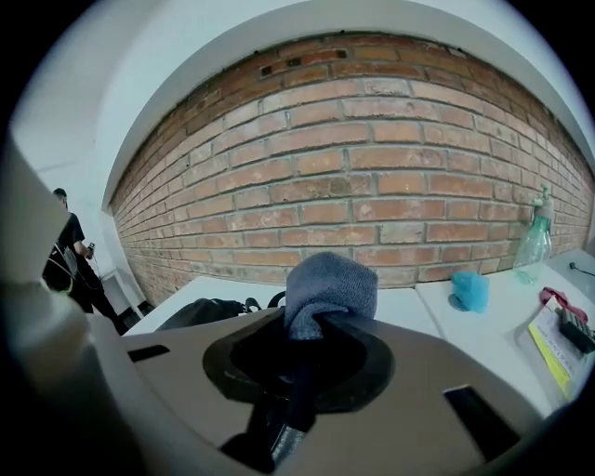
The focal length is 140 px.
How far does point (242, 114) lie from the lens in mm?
289

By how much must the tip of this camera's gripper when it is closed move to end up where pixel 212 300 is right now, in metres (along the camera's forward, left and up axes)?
(0.094, 0.140, -0.051)

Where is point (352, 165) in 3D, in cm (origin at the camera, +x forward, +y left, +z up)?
(27.6, -11.6, 16.1)

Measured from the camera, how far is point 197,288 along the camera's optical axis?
0.450 meters

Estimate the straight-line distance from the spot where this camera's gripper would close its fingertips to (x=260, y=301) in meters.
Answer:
0.316

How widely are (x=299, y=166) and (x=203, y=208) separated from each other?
0.358 m

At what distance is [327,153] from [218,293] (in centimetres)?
52.6

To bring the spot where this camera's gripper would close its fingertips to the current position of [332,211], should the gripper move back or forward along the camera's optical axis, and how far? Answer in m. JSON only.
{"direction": "forward", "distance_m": 0.214}

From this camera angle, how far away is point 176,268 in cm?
60.4

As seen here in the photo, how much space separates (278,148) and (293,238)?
0.231 metres

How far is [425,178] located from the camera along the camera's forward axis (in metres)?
0.239

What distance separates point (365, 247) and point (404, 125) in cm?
30.4

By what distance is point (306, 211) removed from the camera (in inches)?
13.26

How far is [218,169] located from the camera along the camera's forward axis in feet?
1.178

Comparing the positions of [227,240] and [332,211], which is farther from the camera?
[227,240]

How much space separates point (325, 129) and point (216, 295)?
571mm

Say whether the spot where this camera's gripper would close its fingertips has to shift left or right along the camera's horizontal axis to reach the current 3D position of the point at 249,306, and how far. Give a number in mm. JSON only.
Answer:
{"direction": "left", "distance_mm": 79}

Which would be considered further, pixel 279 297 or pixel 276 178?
pixel 279 297

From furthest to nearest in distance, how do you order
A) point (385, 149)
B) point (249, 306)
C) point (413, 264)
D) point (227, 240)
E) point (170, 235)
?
point (170, 235)
point (227, 240)
point (413, 264)
point (385, 149)
point (249, 306)

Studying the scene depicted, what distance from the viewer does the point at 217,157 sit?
0.348m

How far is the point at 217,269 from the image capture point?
0.496 m

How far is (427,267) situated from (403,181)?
23.7 centimetres

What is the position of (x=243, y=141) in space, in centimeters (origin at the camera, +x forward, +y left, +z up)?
(31.5, 15.3, 26.1)

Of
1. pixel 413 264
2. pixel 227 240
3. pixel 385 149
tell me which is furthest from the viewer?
pixel 227 240

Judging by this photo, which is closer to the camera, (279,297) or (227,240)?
(279,297)

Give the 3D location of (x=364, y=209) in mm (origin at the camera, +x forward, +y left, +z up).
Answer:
(300, -149, 67)

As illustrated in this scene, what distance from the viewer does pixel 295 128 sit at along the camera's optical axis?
0.278 meters
